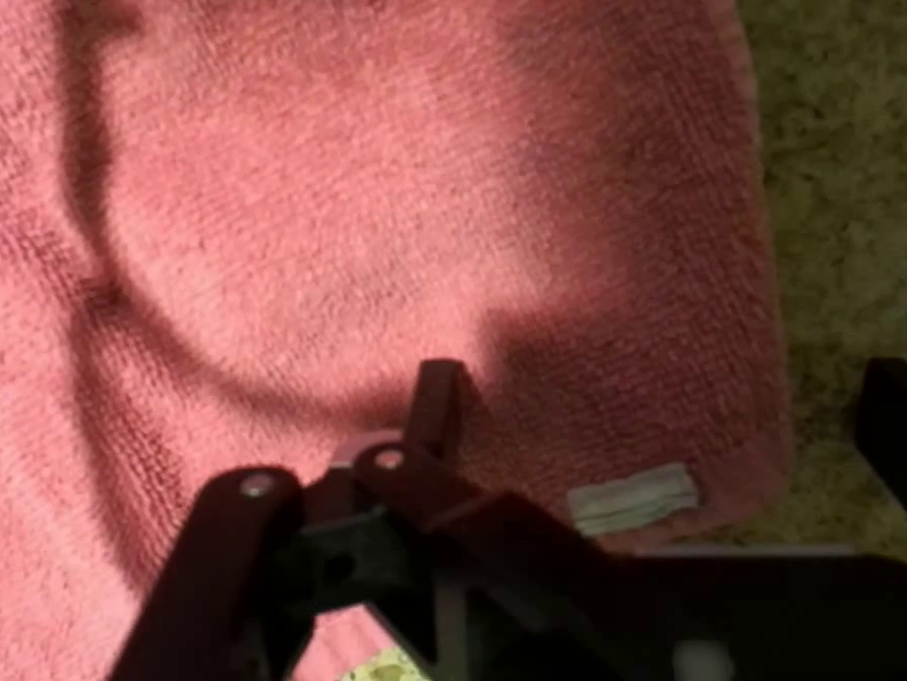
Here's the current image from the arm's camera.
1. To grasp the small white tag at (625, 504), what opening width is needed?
Probably around 1.1 cm.
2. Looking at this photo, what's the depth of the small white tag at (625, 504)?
The camera is 15.3 cm from the small white tag at (625, 504).
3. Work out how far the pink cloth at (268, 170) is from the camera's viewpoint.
Somewhere near 15.0 cm.
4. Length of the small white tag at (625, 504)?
About 2.6 cm.
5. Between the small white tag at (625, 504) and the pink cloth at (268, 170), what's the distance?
The distance is about 9.9 cm.
